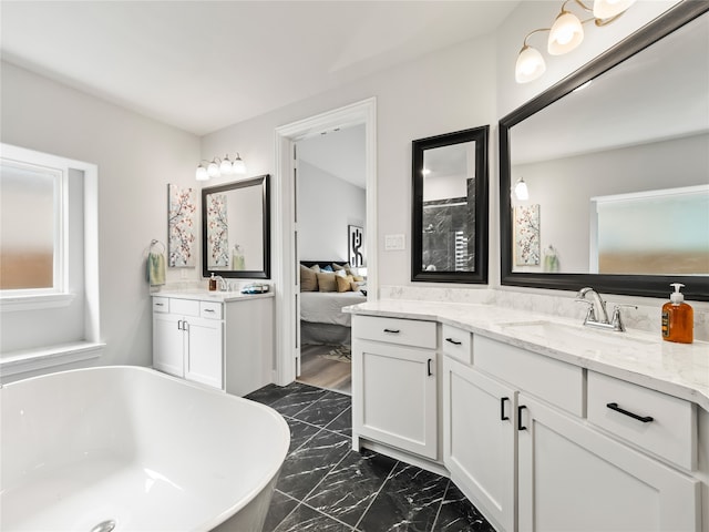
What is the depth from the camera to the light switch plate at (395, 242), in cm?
226.9
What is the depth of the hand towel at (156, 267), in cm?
300.2
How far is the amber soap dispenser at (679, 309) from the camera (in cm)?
97.9
